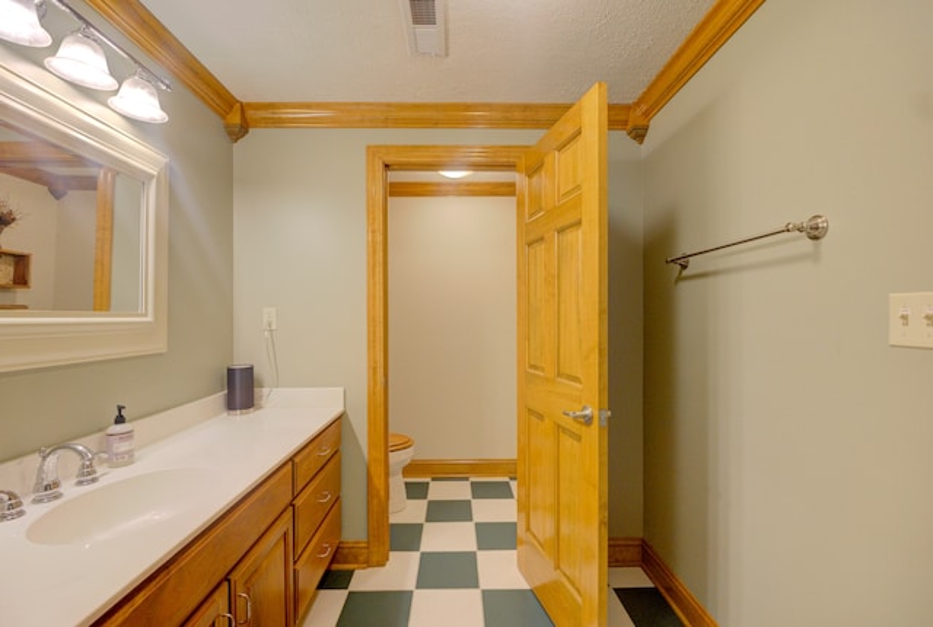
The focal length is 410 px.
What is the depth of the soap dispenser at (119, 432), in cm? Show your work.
Endpoints: (118, 404), (118, 467)
Physical size ≈ 19.4 cm
Size in the image = 467 − 404 = 63 px
Distance = focal length × physical size / size in the image = 410 × 19.4 / 63 = 126.3 cm
